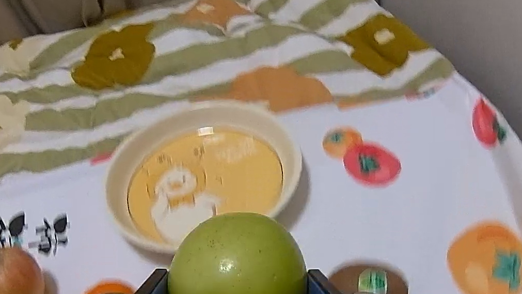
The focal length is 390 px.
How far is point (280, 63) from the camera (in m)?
0.82
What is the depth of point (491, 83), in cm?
85.5
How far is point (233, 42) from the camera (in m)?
0.87
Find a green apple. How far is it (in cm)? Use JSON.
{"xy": [238, 270], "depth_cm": 11.7}
